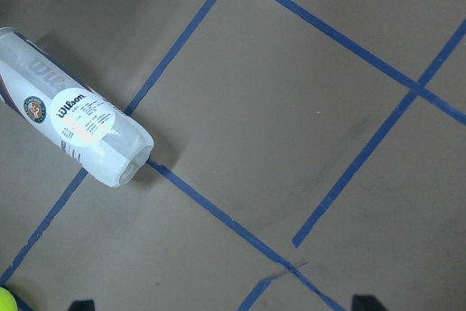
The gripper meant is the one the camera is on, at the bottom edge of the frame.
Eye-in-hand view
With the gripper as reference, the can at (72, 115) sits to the left.
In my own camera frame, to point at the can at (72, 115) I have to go up.
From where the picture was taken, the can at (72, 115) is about forty-three centimetres away.
